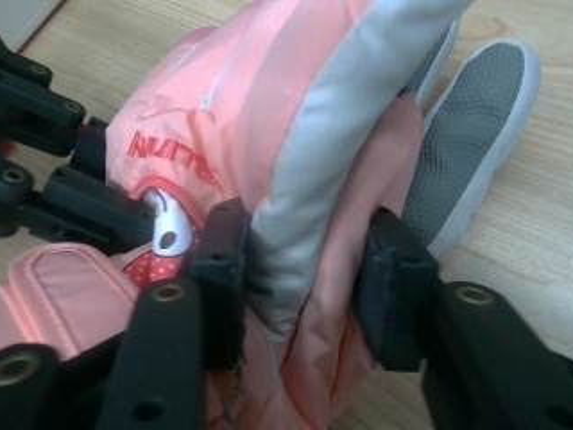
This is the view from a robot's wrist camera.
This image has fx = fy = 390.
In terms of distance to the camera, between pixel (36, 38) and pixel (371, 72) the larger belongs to pixel (36, 38).
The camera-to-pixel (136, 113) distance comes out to ten centimetres.
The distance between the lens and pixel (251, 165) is eight centimetres.
